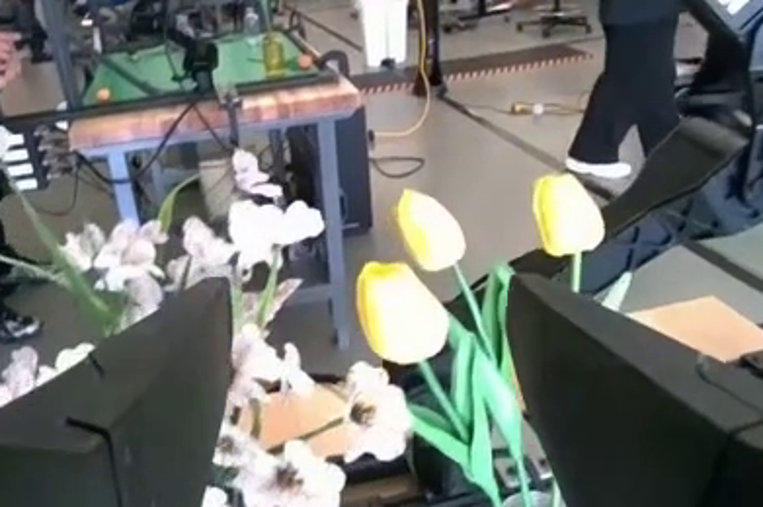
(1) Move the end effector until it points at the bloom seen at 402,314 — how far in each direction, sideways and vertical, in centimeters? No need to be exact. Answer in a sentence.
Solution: Translate 3 centimetres to the right and 8 centimetres down.
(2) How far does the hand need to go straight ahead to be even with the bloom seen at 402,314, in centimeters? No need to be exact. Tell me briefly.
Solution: Estimated 13 centimetres.
